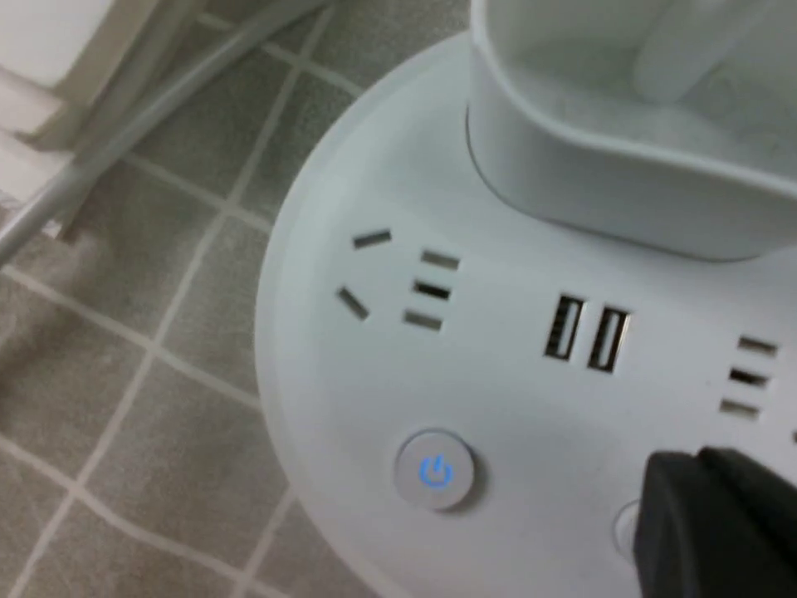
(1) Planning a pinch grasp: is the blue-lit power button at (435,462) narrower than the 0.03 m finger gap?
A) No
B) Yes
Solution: B
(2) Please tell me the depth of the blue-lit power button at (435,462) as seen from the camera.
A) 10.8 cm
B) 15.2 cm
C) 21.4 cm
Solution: B
